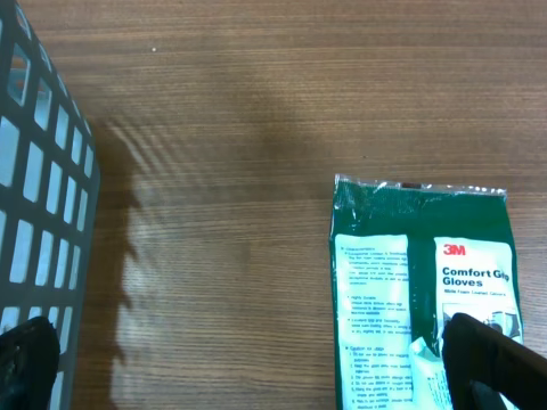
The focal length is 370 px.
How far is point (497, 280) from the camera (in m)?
0.258
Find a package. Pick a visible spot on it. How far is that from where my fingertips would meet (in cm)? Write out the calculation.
Where the fingertips would meet: at (249, 337), depth ≈ 9.5 cm
Package: at (422, 240), depth ≈ 26.7 cm
Ahead = object depth - fingertip depth = 26.7 - 9.5 = 17.2 cm
Right of the fingertips ≈ 12.3 cm
Down from the fingertips ≈ -0.9 cm
Distance = √(ahead² + right² + down²) = √(17.2² + 12.3² + (-0.9)²) = 21.2 cm
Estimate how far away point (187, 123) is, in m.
0.308
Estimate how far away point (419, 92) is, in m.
0.316
